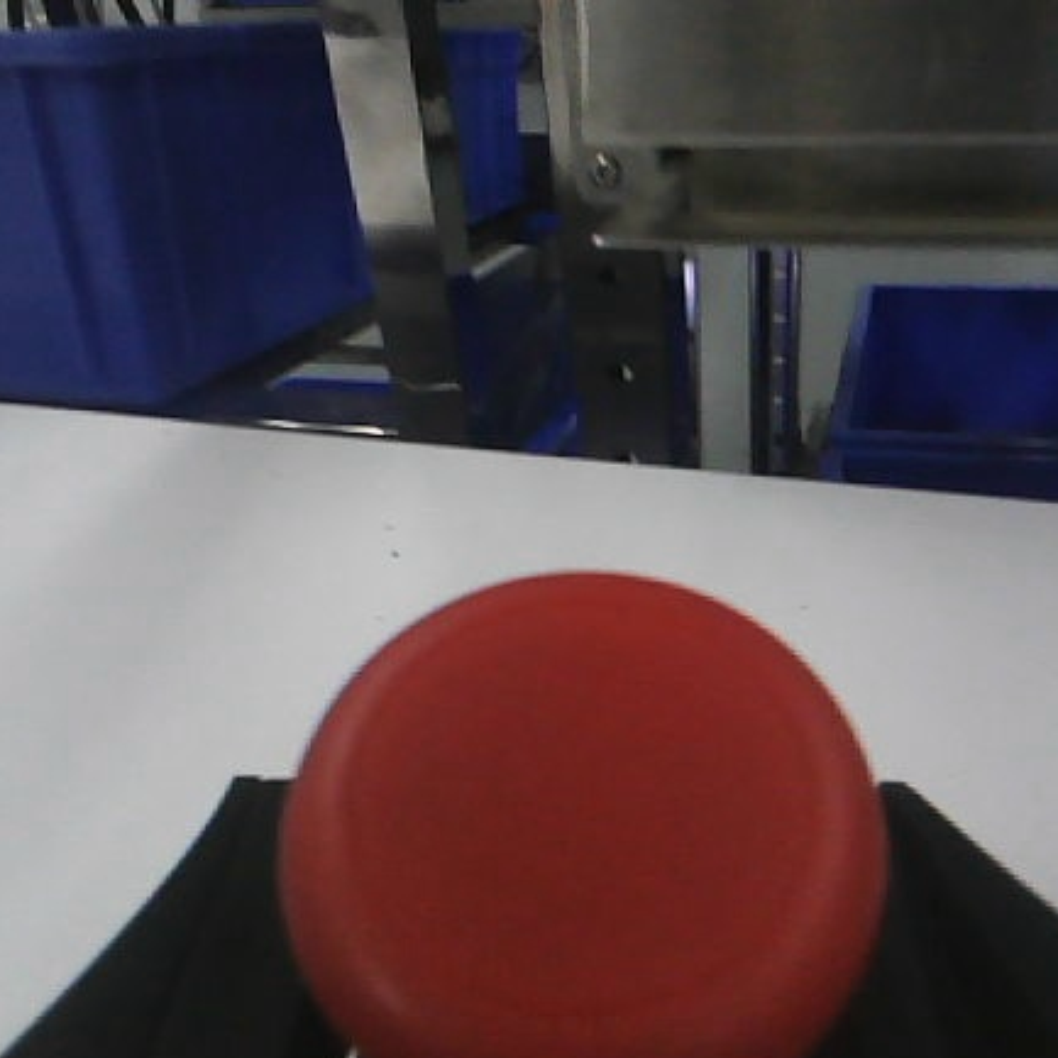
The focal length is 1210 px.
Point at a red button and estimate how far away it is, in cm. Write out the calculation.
Position in the image: (585, 853)
Opposite edges: (282, 856), (883, 856)
Apparent span = 883 - 282 = 601 px
Real span ≈ 4.2 cm
Depth = focal length * real span / apparent span = 1210 * 4.2 / 601 = 8.5 cm
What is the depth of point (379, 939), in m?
0.07
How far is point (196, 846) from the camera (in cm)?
10.3
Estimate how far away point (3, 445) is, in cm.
48.4
